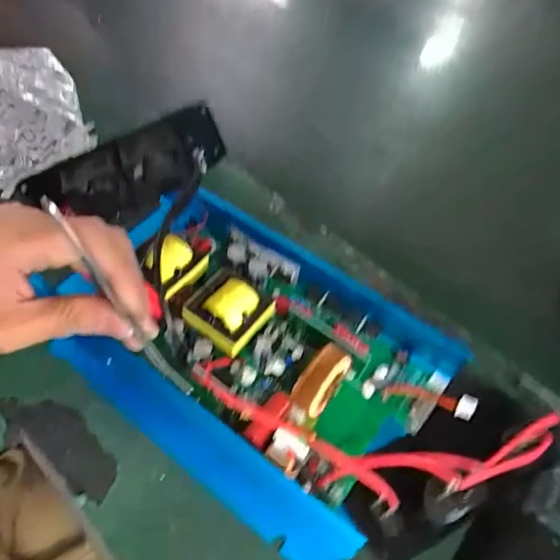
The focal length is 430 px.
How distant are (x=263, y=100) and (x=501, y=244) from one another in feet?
2.46

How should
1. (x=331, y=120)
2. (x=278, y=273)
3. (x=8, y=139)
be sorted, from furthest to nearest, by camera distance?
1. (x=331, y=120)
2. (x=8, y=139)
3. (x=278, y=273)

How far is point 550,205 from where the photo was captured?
0.97 m

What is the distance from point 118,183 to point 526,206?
0.96 meters

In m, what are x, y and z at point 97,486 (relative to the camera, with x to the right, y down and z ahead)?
(-0.117, 0.132, 0.260)

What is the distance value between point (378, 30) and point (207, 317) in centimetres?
109.7

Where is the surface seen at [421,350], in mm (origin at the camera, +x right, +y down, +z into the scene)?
(93, 48, 296)

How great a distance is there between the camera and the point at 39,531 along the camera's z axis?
35.5 centimetres

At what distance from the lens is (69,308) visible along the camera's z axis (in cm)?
20.9

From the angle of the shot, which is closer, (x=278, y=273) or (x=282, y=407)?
(x=282, y=407)

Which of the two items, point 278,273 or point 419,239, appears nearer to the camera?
point 278,273

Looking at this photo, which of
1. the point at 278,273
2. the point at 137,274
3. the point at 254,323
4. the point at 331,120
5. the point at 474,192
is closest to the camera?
the point at 137,274

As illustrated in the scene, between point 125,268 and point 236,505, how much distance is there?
0.15 meters

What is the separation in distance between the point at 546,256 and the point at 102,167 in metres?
1.00

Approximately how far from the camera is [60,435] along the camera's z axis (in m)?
0.26

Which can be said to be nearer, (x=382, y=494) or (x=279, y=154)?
(x=382, y=494)

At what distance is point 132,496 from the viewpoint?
0.25 meters

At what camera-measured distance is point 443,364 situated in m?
0.29

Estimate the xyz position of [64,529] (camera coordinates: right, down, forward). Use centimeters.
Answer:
(-19.8, 22.9, 36.6)

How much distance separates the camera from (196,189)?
0.31 metres

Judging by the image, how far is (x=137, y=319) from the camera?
0.22 meters

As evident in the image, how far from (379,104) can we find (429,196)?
0.33 m

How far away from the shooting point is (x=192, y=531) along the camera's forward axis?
0.789ft
